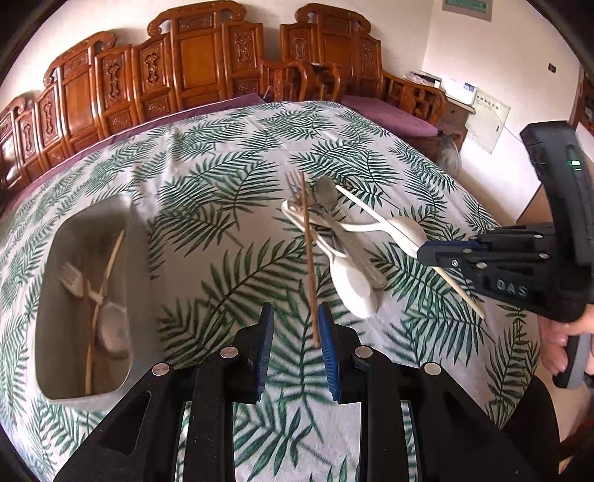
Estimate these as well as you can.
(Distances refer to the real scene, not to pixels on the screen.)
Distance between the point at (x=235, y=147) and the point at (x=204, y=264) please
No need to be exact. Say it as you would aloud.

Twenty-five centimetres

Distance between the point at (x=126, y=239) and the point at (x=365, y=79) please
No need to be exact. Say it as you would aloud.

One hundred fifty-seven centimetres

Distance between the point at (x=177, y=232) and the point at (x=260, y=294) please
No need to be exact. Say it as you would aloud.

Twelve centimetres

From this vantage point, how far off is the point at (x=204, y=264)? No need to be exact. Say it as you would aloud.

Twenty-one centimetres

Which is at less depth: the point at (x=177, y=232) or the point at (x=365, y=79)?

The point at (x=177, y=232)

Is the point at (x=126, y=239) further away from the camera than the point at (x=235, y=147)? Reply YES or NO.

NO

Let me know the depth of the point at (x=260, y=294). No need to be exact. Say it as you would aloud.

Nineteen centimetres

What distance separates the point at (x=365, y=357) from the camera? No need to be exact. Say it as you would aloud.

Seven centimetres

